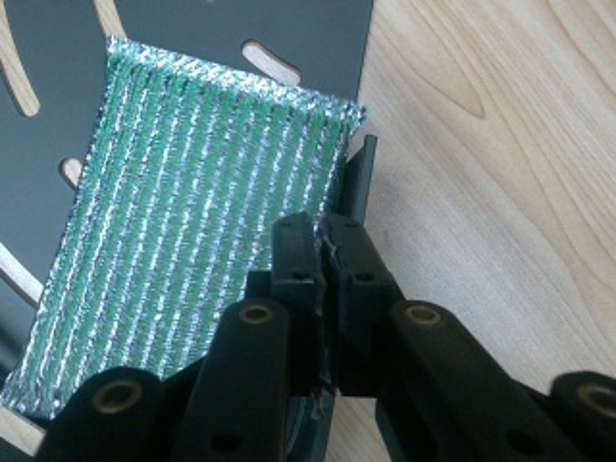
Work out how far the sponge located at 193,241 is from the camera's viewpoint. Use mm.
120mm.
Work out how far point 553,228 is from the camera's viewpoint. Use mm.
170mm.
Work out how far point 41,380 is from the camera's viewpoint. Use mm.
112mm.
